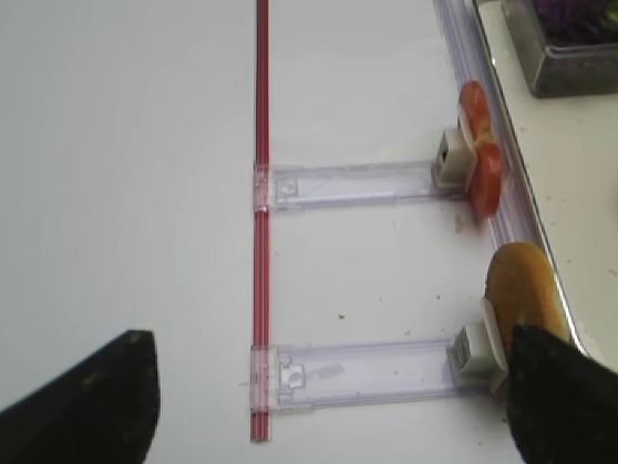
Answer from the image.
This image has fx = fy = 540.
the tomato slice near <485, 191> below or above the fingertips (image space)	above
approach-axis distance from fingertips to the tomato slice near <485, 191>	8.6 inches
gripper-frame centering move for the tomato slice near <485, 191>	3.8 inches to the right, then 0.9 inches down
